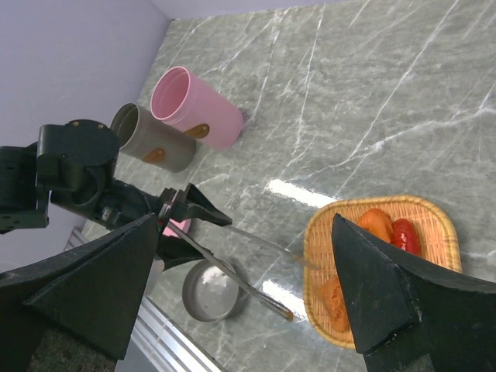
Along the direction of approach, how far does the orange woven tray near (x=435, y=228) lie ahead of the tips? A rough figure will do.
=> 12 cm
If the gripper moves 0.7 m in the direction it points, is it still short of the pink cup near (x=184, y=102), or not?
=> no
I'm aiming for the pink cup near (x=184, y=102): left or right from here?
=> left
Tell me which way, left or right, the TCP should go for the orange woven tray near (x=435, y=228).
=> right
